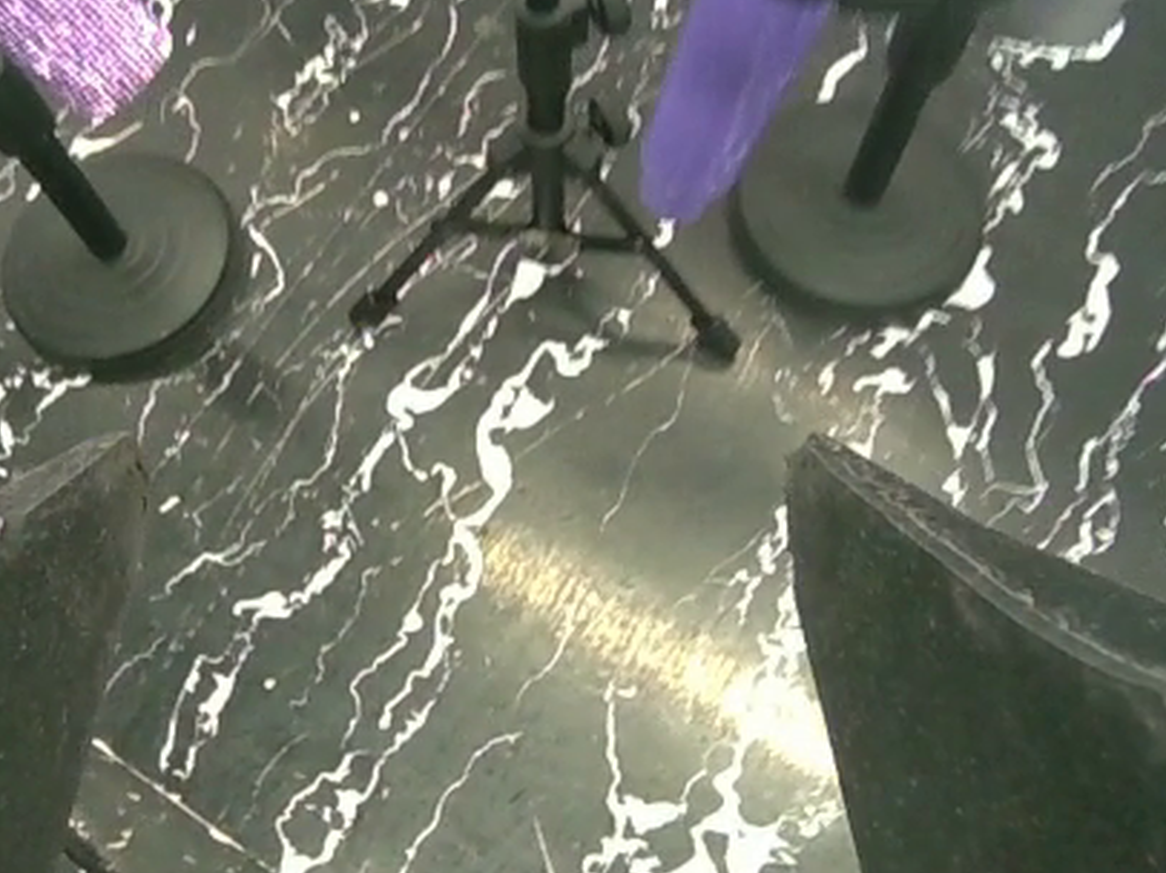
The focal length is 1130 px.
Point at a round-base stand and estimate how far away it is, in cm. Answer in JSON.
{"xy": [116, 320], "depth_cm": 50.0}
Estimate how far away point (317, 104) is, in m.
0.550
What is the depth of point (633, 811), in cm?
40.7
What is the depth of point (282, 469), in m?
0.473
